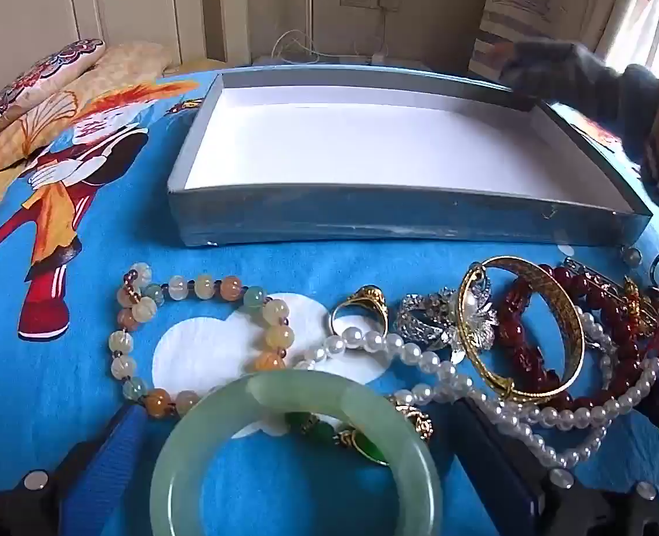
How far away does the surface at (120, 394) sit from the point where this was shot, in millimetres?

107 mm

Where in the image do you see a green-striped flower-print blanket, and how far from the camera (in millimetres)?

no green-striped flower-print blanket visible

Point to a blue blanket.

(10, 387)

